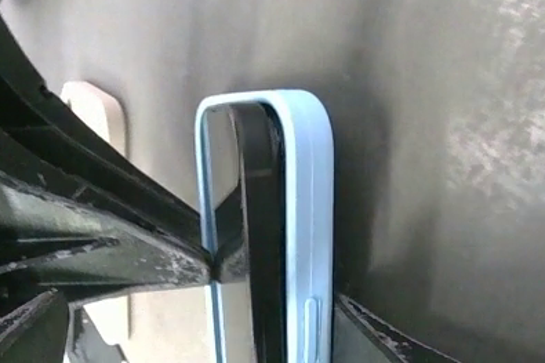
Measured sideways from the fingers, the position of the case near (306,309) is 2.7 cm to the right.
